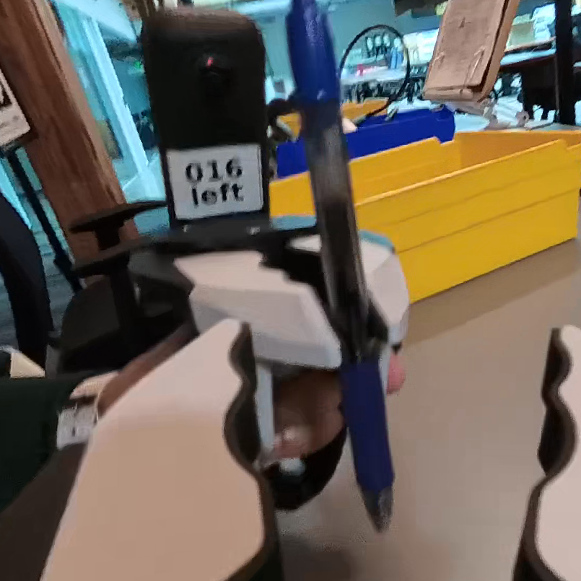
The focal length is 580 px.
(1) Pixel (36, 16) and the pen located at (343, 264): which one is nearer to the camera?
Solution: The pen located at (343, 264).
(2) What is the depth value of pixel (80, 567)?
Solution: Roughly 2.9 in.
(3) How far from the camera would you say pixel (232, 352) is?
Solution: Roughly 4.6 in.
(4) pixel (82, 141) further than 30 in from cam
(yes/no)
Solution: Yes.
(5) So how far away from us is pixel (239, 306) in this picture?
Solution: Roughly 6.4 in.
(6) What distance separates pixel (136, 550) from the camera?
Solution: Roughly 2.9 in.
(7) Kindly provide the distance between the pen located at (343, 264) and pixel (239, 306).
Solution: Roughly 1.4 in.
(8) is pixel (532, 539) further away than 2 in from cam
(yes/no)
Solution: Yes.
